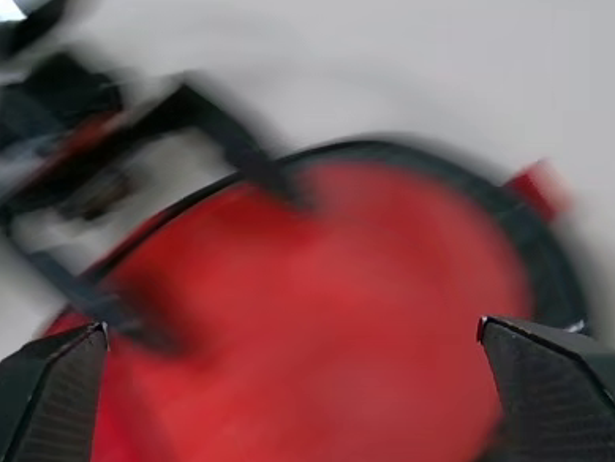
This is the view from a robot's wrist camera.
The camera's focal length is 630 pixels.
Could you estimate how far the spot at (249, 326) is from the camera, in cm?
about 22.0 cm
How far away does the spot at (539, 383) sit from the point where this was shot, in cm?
about 9.0 cm
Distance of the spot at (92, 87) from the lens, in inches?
about 9.1 in
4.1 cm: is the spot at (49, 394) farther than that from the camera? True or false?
true
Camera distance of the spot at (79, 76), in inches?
about 9.2 in
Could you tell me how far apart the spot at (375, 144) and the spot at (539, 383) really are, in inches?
about 7.0 in
